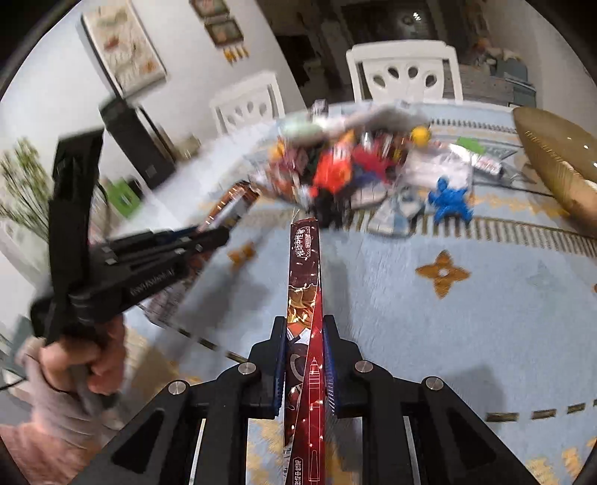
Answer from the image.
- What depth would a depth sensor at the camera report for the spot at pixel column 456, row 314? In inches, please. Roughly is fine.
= 5
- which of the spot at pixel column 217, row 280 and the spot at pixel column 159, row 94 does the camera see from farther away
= spot at pixel column 159, row 94
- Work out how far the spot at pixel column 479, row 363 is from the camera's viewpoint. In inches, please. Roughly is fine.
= 4
